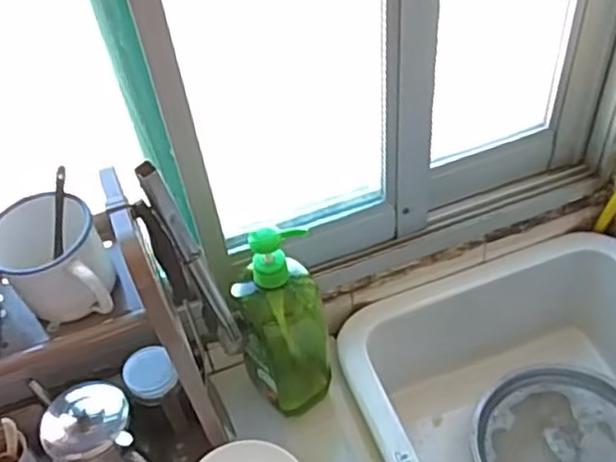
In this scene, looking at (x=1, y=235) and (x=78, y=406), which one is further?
(x=78, y=406)

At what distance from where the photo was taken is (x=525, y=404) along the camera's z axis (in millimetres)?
952

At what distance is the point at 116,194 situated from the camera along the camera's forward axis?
0.559m

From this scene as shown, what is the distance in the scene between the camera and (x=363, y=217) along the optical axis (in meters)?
0.845

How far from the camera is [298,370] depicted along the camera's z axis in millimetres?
807

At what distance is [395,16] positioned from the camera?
2.188 ft

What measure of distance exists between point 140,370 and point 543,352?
68.9 cm

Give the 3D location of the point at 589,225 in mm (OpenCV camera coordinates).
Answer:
(421, -7, 1010)

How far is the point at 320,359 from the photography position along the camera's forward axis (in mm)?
808

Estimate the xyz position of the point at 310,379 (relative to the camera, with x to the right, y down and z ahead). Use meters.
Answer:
(0.004, 0.181, 0.824)

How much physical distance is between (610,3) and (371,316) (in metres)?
0.481

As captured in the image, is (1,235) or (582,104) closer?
(1,235)

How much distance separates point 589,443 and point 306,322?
448mm

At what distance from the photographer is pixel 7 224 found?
1.821ft

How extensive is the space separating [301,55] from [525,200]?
400 millimetres

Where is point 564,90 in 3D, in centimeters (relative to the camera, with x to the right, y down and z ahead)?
(33.1, -18.0, 88.2)

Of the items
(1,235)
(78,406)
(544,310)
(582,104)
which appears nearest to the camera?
(1,235)

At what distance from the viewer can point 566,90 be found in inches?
34.84

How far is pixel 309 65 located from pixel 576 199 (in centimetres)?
45.0

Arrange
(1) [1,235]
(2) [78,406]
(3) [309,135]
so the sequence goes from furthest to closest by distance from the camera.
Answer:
(3) [309,135] → (2) [78,406] → (1) [1,235]

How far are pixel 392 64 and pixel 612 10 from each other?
12.29 inches

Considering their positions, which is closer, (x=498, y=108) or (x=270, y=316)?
(x=270, y=316)

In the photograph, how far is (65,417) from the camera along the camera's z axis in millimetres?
716
